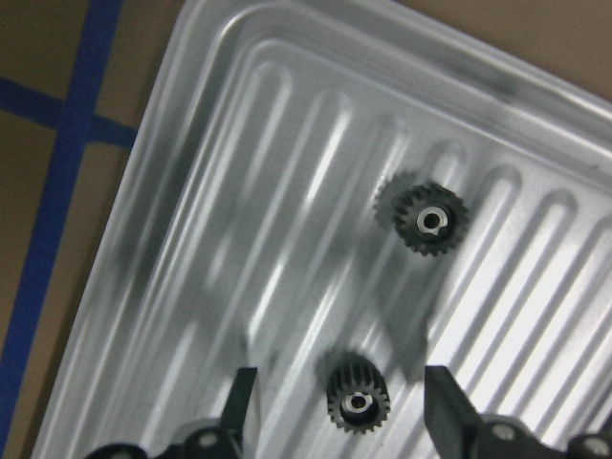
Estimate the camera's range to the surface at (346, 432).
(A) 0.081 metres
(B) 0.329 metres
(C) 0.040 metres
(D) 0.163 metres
(D) 0.163 metres
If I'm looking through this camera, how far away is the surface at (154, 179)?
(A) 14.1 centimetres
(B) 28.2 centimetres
(A) 14.1 centimetres
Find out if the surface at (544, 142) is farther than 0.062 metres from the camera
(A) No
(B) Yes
(B) Yes
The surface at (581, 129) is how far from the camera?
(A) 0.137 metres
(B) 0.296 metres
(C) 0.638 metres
(A) 0.137 metres
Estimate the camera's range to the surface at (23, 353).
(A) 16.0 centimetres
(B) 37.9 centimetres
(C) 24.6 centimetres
(A) 16.0 centimetres
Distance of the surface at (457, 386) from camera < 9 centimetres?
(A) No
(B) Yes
(A) No
